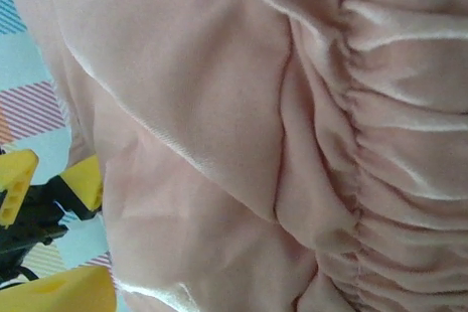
Query: Going by the picture from the wrist, should the gripper shift up or shift down to point at the gathered waistband located at [415, 155]?
Result: Up.
Query: is the gathered waistband located at [415, 155] on the gripper's right side
Answer yes or no.
Result: Yes.
